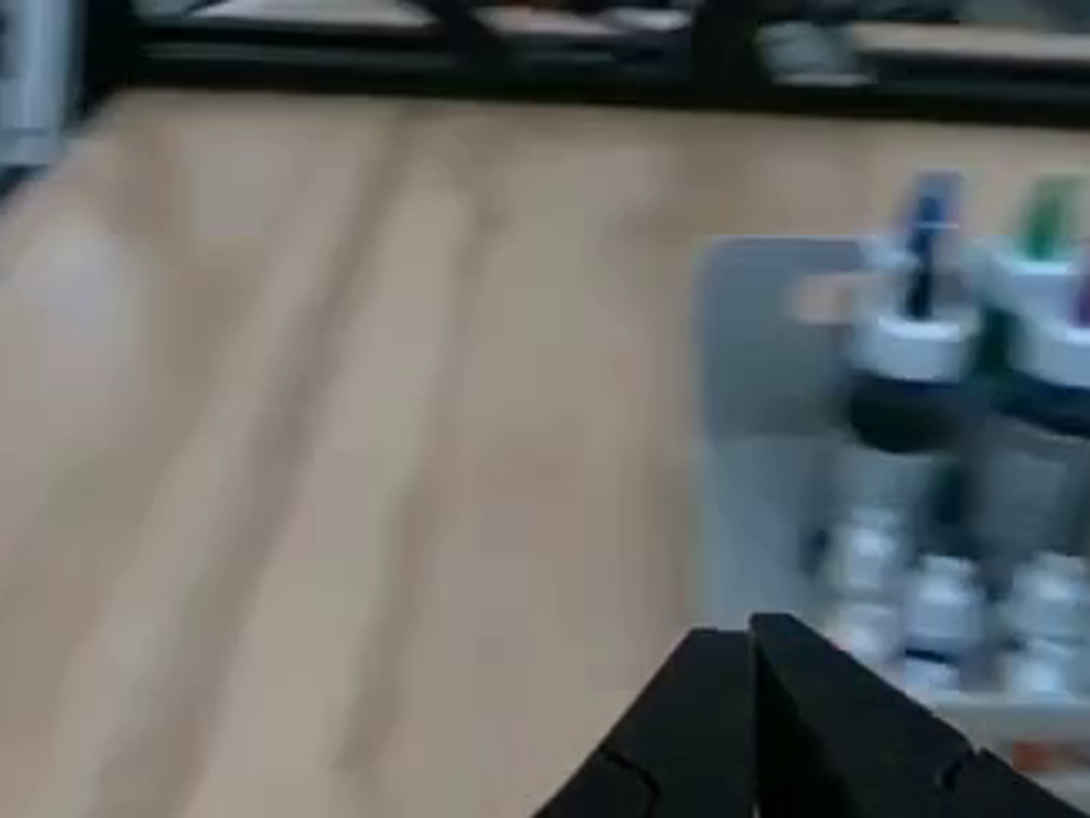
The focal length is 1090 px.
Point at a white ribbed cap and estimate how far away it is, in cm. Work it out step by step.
Location: (1051, 601)
Edge pixels: (1049, 554), (1049, 638)
Apparent size = 638 − 554 = 84 px
True size ≈ 2.3 cm
Distance = focal length × true size ÷ apparent size = 1090 × 2.3 ÷ 84 = 29.8 cm
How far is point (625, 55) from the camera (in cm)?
67.6
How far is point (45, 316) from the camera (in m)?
0.447
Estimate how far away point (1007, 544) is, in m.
0.325
